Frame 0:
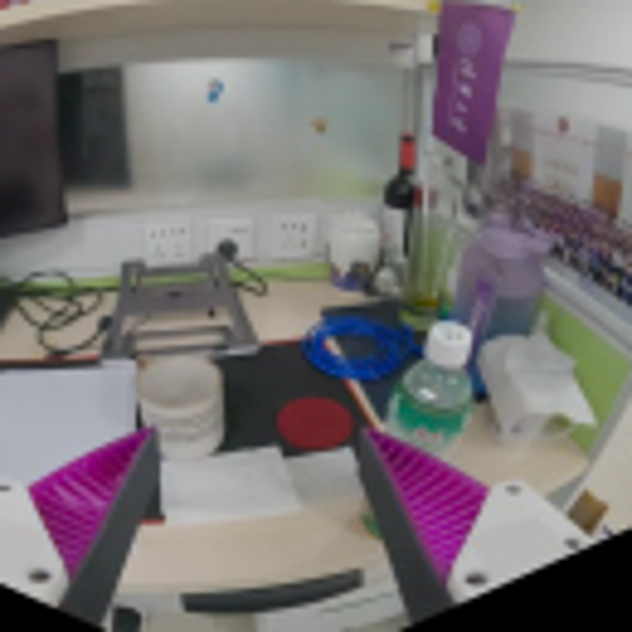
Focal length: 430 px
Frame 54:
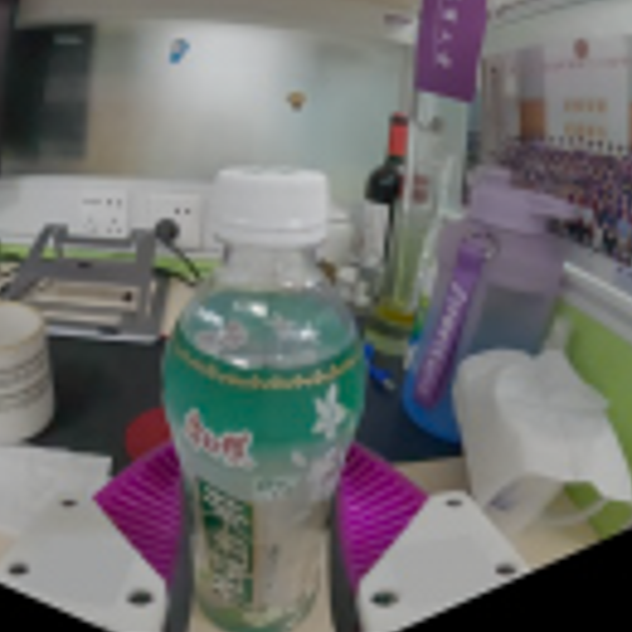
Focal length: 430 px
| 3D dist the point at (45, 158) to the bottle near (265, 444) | 0.679 m. |
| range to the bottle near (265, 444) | 0.092 m. |
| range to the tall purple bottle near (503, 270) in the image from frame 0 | 0.452 m. |
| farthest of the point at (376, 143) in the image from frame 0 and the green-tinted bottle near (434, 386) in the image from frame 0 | The point at (376, 143) in the image from frame 0. |
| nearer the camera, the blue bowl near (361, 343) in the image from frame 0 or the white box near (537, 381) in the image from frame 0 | The white box. |
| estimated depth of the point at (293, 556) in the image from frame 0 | 0.332 m. |
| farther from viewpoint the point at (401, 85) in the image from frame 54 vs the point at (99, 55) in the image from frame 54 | The point at (401, 85) in the image from frame 54. |
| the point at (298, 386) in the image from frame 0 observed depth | 0.546 m. |
